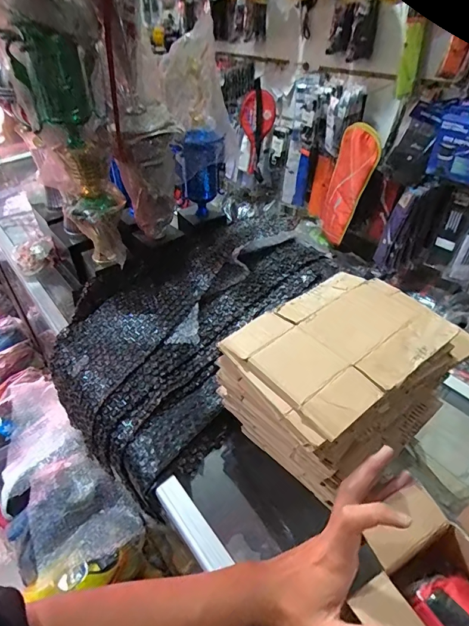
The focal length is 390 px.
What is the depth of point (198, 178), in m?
0.708
